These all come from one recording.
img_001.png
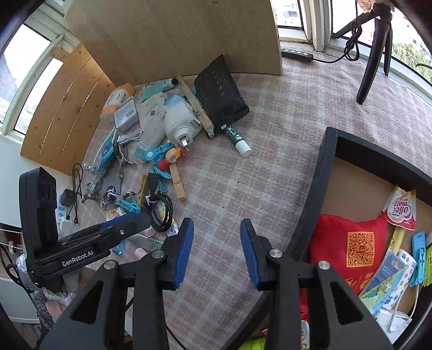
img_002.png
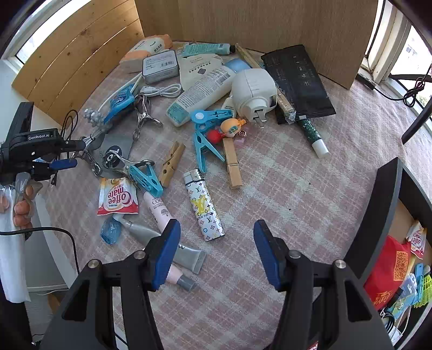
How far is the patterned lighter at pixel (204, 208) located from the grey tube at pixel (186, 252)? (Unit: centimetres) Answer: Straight line: 5 cm.
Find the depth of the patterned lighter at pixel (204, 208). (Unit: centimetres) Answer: Around 17 cm.
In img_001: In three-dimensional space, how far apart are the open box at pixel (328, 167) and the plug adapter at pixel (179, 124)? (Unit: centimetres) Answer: Close to 19 cm.
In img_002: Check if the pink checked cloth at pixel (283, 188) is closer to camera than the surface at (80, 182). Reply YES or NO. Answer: YES
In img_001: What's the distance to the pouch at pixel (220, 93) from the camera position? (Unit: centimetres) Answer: Roughly 23 cm from the viewpoint.
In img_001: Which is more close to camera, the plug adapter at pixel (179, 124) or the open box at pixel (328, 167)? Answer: The open box is closer to the camera.
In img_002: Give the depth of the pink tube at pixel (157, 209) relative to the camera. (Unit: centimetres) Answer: I'd say 17 cm.
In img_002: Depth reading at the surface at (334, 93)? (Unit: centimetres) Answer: Somewhere near 19 cm.
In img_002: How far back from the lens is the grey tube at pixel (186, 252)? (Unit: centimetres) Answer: 17 cm or so.
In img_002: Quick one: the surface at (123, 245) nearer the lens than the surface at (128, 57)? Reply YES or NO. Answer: YES
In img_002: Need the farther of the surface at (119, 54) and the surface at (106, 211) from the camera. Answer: I think the surface at (119, 54).
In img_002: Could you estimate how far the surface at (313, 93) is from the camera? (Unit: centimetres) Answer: Its depth is about 16 cm.
